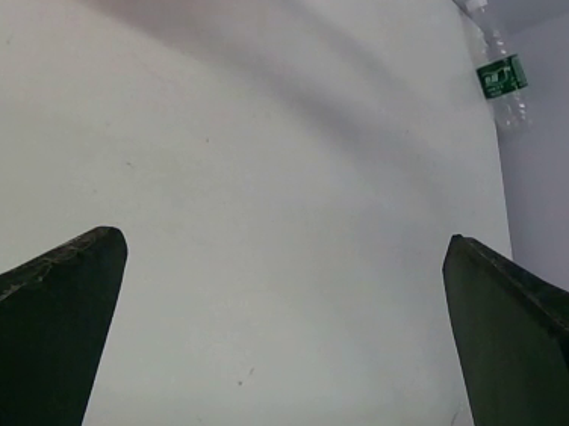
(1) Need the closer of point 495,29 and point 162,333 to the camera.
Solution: Point 162,333
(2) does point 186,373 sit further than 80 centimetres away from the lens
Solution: No
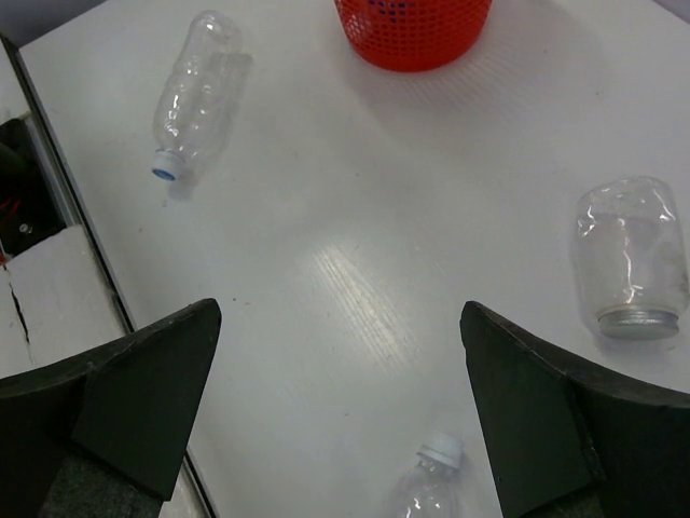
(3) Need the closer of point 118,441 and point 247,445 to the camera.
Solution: Point 118,441
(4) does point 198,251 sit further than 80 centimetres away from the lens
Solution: No
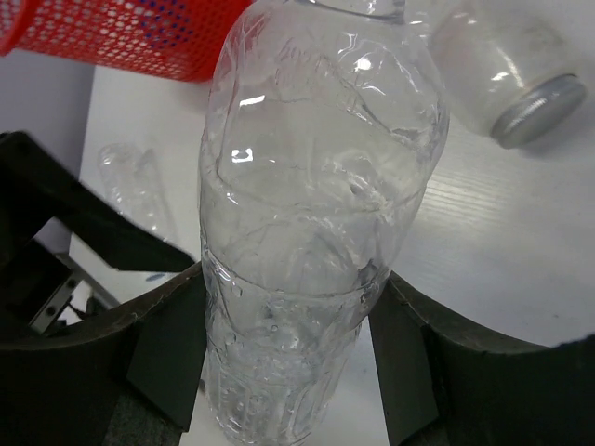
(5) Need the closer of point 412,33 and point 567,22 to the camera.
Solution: Point 567,22
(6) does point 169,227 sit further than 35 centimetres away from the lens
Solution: Yes
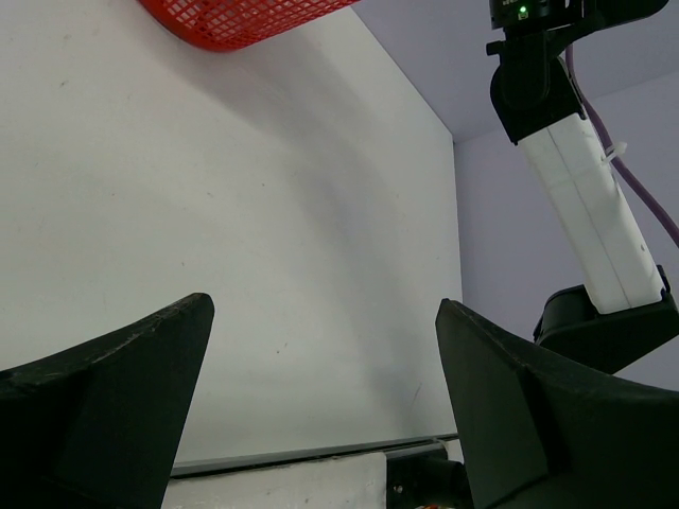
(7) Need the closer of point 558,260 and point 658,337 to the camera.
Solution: Point 658,337
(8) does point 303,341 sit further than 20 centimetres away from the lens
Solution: Yes
